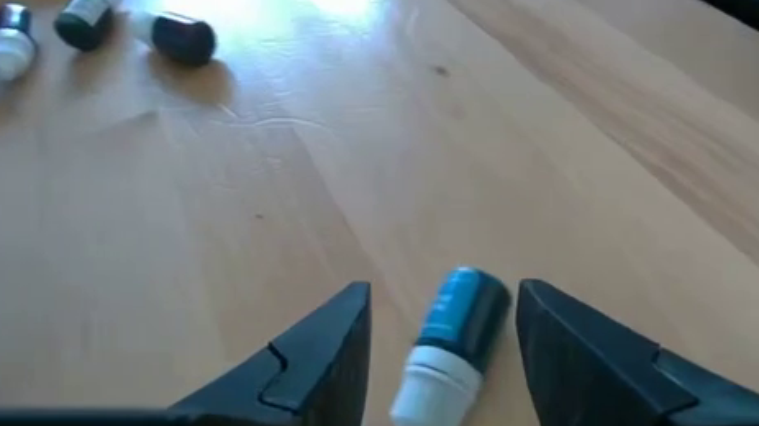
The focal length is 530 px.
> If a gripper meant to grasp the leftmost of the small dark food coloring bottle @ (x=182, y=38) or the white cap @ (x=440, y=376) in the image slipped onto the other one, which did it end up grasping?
the white cap
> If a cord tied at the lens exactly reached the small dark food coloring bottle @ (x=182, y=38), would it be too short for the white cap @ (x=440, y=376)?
no
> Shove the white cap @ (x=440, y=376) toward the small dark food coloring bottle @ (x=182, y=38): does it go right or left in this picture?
left
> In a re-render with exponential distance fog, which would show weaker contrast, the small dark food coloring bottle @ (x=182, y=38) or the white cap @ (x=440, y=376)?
the small dark food coloring bottle
